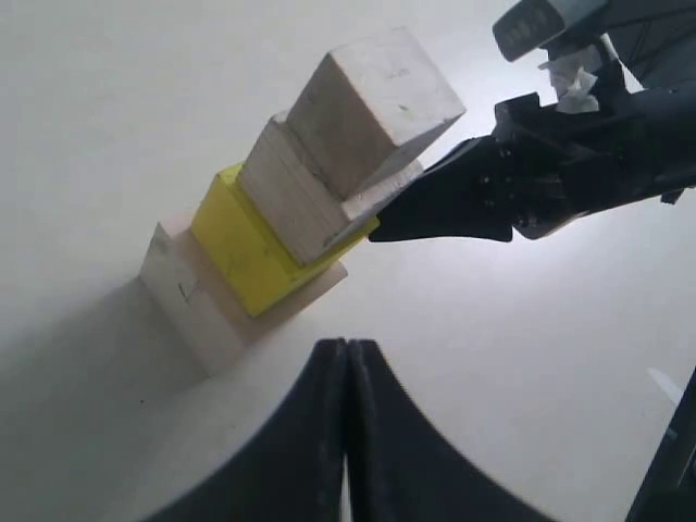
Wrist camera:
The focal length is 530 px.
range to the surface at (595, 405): 466 millimetres.
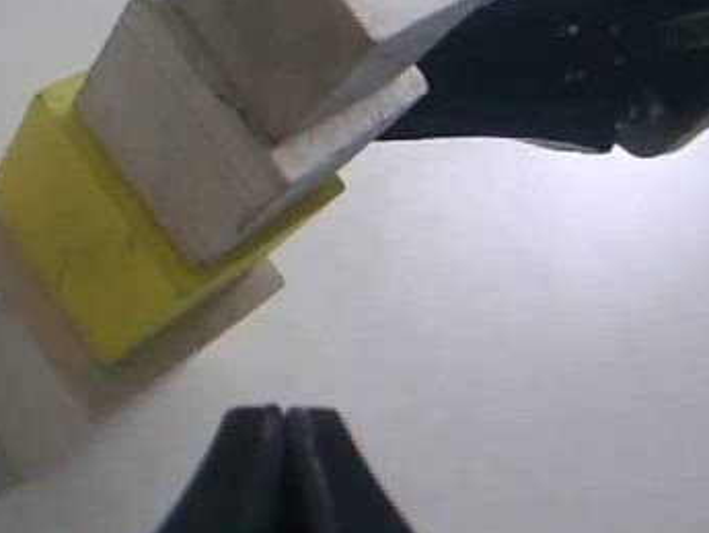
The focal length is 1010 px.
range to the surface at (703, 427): 499 millimetres.
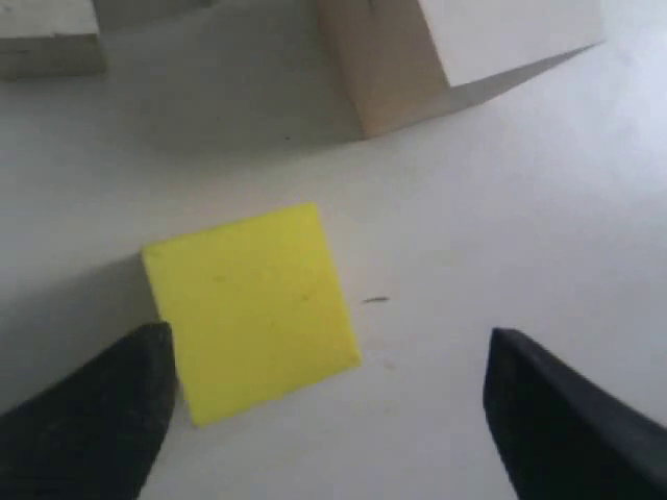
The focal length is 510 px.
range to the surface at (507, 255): 272 millimetres.
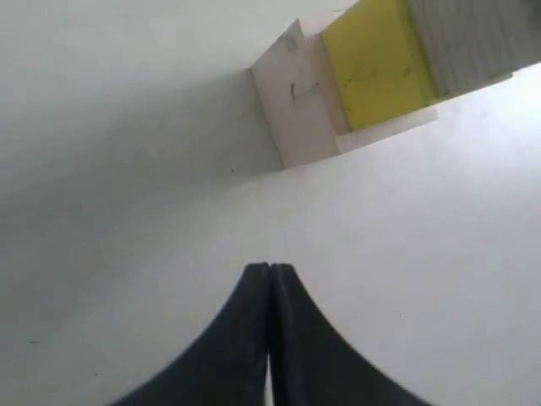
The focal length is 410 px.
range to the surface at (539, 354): 392 millimetres.
